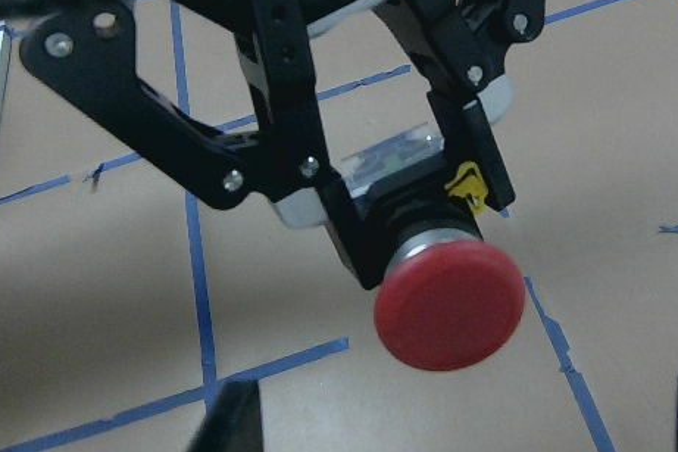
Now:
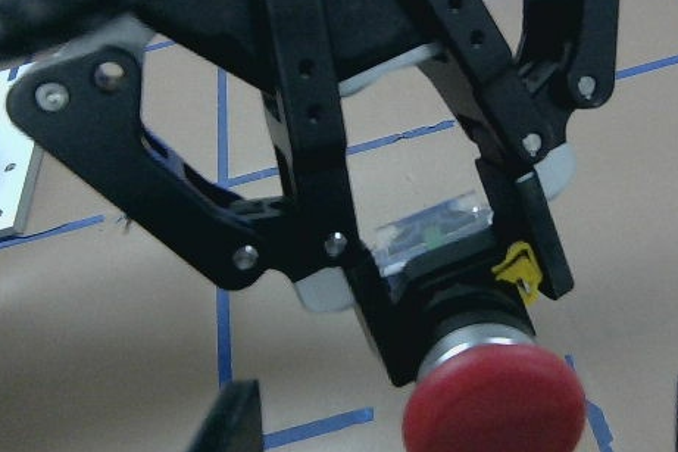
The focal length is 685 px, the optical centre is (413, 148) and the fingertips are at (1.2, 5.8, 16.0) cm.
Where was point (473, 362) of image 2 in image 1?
[430, 257]
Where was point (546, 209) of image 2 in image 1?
[489, 132]
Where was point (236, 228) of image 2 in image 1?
[223, 156]
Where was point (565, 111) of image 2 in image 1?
[503, 45]
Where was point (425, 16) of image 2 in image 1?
out of view
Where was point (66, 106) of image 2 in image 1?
[72, 53]
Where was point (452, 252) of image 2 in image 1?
[409, 174]
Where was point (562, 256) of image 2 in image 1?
[504, 172]
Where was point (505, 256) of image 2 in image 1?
[455, 175]
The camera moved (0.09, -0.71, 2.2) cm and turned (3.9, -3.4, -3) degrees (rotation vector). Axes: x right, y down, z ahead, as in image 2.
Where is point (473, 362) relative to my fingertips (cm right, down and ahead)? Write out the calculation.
In image 1: (430, 257)
Lens distortion: small
Without the rotation = (430, 257) rotated by (-3.9, 3.4, 3) degrees = (464, 308)
Shift in y = 308 − 362 = -54 px
Pixels from centre = 308 − 148 = 160 px
Depth = (focal length × move down − pixels from centre × move ahead) ÷ shift = (685 × (-0.71) − 160 × 2.2) ÷ (-54) = (-486.35 − 352) ÷ (-54) = -838.35 ÷ (-54) = 15.5 cm
Right of the camera = (x − centre x) × depth ÷ focal length = (473 − 413) × 15.5 ÷ 685 = 1.4 cm
Down from the camera = (y − centre y) × depth ÷ focal length = (362 − 148) × 15.5 ÷ 685 = 4.8 cm
From the fingertips = (right, down, depth) − fingertips = (1.4, 4.8, 15.5) − (1.2, 5.8, 16.0) = (0.2, -1.0, -0.5) cm
Would the fingertips close on that exact spot? yes
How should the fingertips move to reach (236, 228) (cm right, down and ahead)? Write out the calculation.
In image 1: (223, 156)
Lens distortion: small
Without the rotation = (223, 156) rotated by (-3.9, 3.4, 3) degrees = (264, 193)
Shift in y = 193 − 228 = -35 px
Pixels from centre = 193 − 148 = 45 px
Depth = (focal length × move down − pixels from centre × move ahead) ÷ shift = (685 × (-0.71) − 45 × 2.2) ÷ (-35) = (-486.35 − 99) ÷ (-35) = -585.35 ÷ (-35) = 16.7 cm
Right of the camera = (x − centre x) × depth ÷ focal length = (236 − 413) × 16.7 ÷ 685 = -4.3 cm
Down from the camera = (y − centre y) × depth ÷ focal length = (228 − 148) × 16.7 ÷ 685 = 2.0 cm
From the fingertips = (right, down, depth) − fingertips = (-4.3, 2.0, 16.7) − (1.2, 5.8, 16.0) = (-5.5, -3.8, 0.7) cm
Would the fingertips close on that exact spot? no
